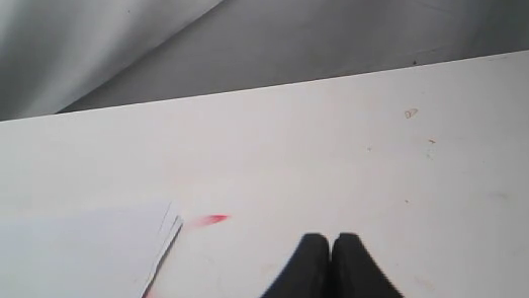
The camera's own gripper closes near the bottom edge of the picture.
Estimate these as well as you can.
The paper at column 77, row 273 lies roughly 367 millimeters from the fingertips.
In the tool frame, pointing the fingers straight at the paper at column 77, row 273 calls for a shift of 202 millimeters left and 163 millimeters down.
